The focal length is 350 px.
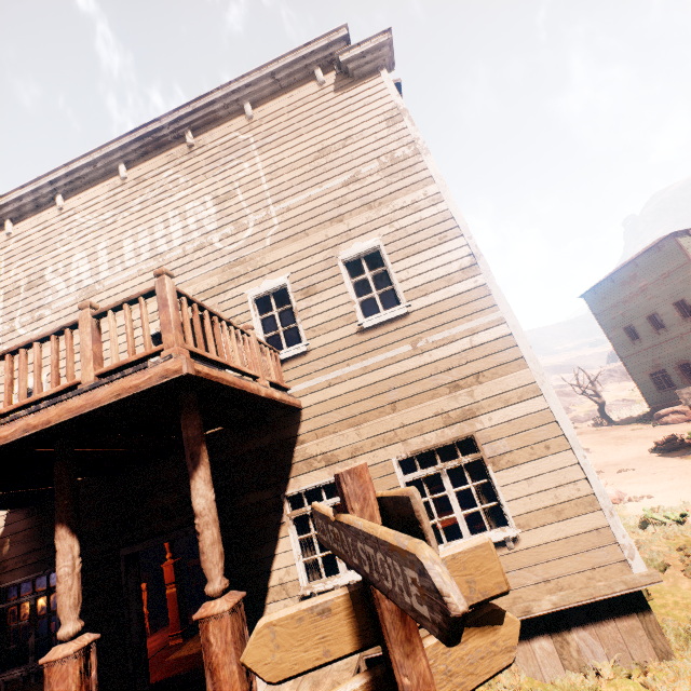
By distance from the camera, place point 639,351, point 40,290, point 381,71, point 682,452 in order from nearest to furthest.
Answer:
1. point 381,71
2. point 40,290
3. point 682,452
4. point 639,351

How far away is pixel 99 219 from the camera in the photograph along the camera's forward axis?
347 inches

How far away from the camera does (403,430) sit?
5.77 m

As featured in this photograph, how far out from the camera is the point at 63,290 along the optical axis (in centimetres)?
845

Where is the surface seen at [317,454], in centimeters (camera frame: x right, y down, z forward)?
(-48, 187, 597)

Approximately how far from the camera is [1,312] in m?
8.73

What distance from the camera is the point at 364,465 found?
186cm

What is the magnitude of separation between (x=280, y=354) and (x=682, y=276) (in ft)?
94.6

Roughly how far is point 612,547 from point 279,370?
5.62m

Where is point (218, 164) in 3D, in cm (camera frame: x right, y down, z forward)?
(-308, -439, 838)

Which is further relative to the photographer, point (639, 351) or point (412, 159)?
point (639, 351)

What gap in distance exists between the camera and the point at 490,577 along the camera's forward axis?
179 cm

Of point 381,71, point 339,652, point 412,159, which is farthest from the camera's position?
point 381,71

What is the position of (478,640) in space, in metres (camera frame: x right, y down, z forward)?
(0.68, 1.52, 1.77)

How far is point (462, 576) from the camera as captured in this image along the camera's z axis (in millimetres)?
1787

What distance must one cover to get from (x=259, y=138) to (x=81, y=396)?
7.38m

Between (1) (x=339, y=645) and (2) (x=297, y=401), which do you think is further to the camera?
(2) (x=297, y=401)

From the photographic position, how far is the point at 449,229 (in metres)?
6.54

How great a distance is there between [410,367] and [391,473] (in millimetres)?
1783

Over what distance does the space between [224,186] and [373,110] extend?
3825mm

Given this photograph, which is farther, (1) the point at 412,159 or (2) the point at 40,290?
(2) the point at 40,290

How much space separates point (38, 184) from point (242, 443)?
931 centimetres

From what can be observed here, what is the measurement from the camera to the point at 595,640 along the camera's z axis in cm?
460
